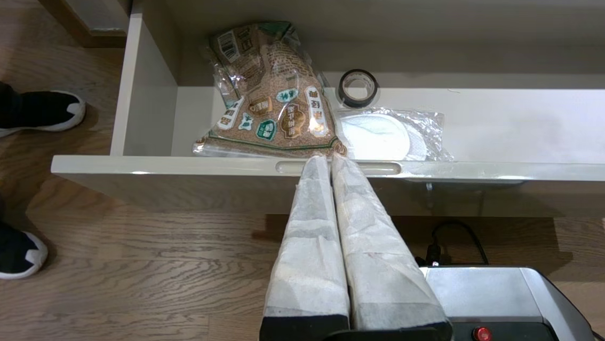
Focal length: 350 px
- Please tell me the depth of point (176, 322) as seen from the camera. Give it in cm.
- 85.1 cm, roughly.
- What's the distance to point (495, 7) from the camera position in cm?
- Depth: 52.9 cm.
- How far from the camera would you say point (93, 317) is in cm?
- Point (93, 317) sits about 85.0 cm away.
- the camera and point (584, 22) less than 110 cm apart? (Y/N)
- Y
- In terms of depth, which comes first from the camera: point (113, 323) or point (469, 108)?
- Point (469, 108), it seems.
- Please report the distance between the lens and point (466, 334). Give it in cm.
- That's 63.4 cm.
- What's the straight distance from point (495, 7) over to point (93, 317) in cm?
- Around 107.3 cm, point to point.
